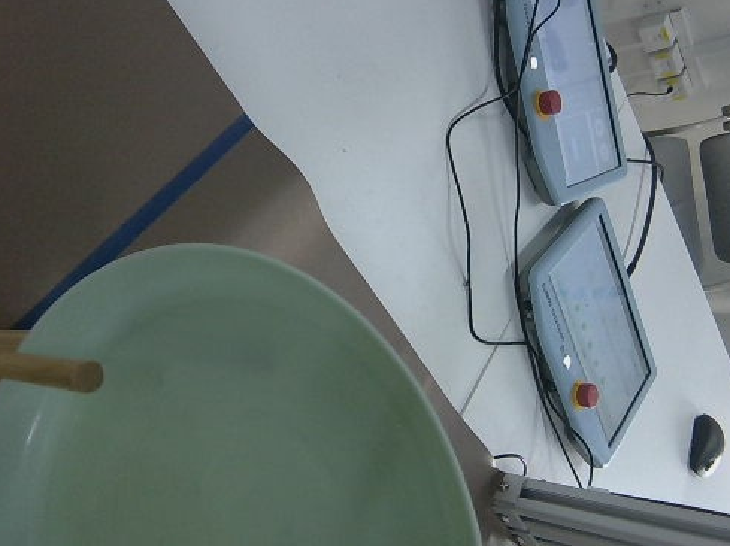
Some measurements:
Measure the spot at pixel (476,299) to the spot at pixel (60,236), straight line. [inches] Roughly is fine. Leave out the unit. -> 20
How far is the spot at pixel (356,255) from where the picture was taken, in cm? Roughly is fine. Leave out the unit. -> 64
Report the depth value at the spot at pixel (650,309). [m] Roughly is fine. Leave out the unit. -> 1.11
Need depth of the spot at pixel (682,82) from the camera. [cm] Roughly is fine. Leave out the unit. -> 239
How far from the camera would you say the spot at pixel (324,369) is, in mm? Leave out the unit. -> 207
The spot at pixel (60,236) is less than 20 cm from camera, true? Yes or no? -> No.
